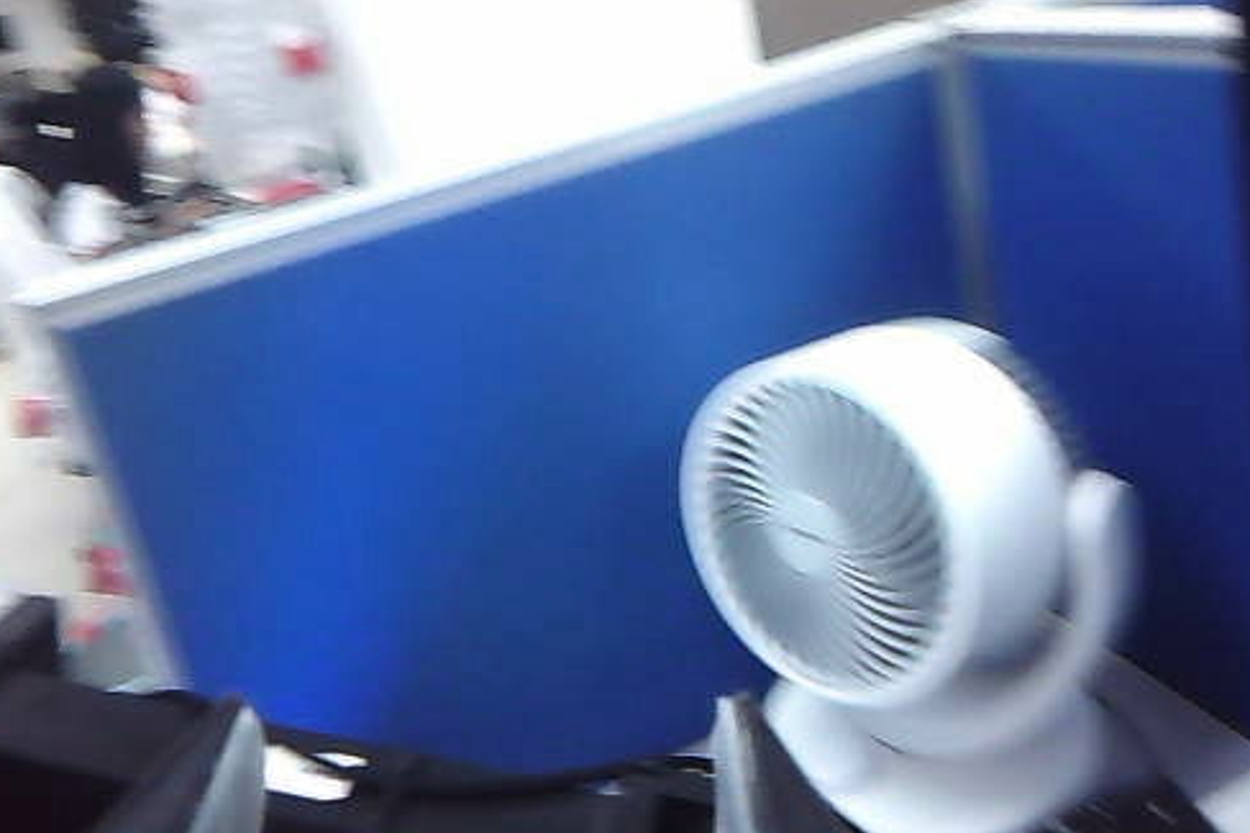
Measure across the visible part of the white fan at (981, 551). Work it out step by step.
Physical size ≈ 22.6 cm
Edges: (761, 658), (1121, 484)
Size in pixels = √((1121 - 761)² + (658 - 484)²) = 400 px
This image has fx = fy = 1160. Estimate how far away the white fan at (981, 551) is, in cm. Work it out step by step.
Depth = focal length × physical size / size in pixels = 1160 × 22.6 / 400 = 65.5 cm
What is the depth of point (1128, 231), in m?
0.691
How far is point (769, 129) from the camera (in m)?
0.770
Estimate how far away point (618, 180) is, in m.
0.734
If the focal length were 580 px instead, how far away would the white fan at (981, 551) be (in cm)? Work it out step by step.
Depth = focal length × physical size / size in pixels = 580 × 22.6 / 400 = 32.8 cm
